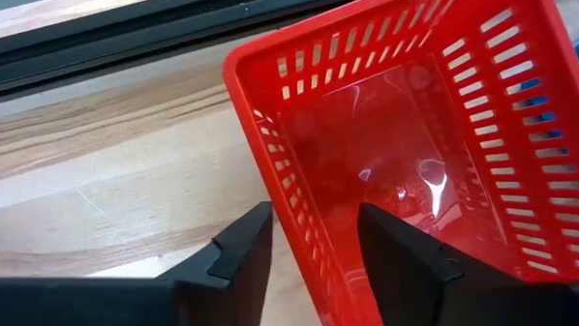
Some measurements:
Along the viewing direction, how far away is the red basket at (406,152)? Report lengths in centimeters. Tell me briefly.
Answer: The depth is 15.9 cm.
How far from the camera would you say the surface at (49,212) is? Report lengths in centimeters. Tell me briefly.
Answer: Close to 15.6 cm.
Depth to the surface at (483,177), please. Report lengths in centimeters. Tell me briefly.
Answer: 15.8 cm from the camera.
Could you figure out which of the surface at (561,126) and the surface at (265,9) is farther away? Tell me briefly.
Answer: I'd go with the surface at (265,9).
